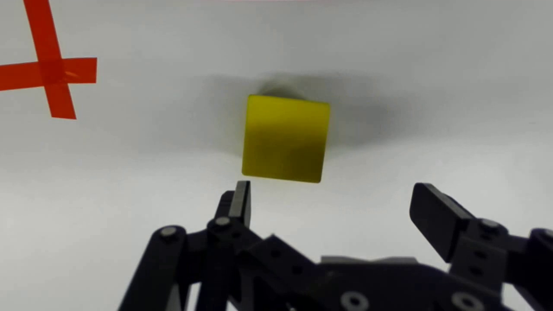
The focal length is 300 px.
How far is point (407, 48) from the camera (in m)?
0.218
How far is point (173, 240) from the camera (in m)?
0.104
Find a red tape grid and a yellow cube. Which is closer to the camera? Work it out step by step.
Red tape grid: at (54, 71), depth ~ 22.2 cm
Yellow cube: at (287, 122), depth ~ 17.8 cm
Comparison: 17.8 < 22.2
Closer to the camera: yellow cube
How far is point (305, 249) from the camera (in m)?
0.245
